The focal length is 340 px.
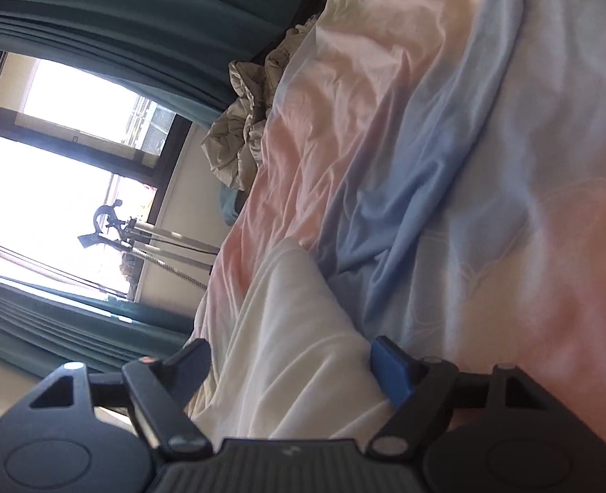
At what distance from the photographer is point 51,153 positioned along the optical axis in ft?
4.694

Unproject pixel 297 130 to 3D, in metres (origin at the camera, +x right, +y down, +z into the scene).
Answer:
(-0.007, -0.161, 0.461)

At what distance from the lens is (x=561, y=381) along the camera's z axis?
8.5 centimetres

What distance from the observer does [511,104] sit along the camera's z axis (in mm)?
147

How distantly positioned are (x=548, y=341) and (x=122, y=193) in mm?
1968

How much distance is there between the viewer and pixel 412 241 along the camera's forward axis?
0.182 m

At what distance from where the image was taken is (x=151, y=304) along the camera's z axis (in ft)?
5.822

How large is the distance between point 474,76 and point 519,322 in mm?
153

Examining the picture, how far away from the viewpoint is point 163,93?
131.4cm

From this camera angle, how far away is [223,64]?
1369 mm

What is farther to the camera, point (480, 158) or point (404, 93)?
point (404, 93)

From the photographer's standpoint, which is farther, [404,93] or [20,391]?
[20,391]

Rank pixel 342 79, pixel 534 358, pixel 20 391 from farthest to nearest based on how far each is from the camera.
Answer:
pixel 20 391 → pixel 342 79 → pixel 534 358

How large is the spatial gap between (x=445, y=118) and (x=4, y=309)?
2291mm

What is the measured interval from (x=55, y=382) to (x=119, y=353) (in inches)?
79.58

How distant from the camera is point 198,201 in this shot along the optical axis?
1643mm

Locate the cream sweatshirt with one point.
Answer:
[297,334]

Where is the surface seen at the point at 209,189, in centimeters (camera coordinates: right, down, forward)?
(-45.8, -28.1, 163.2)
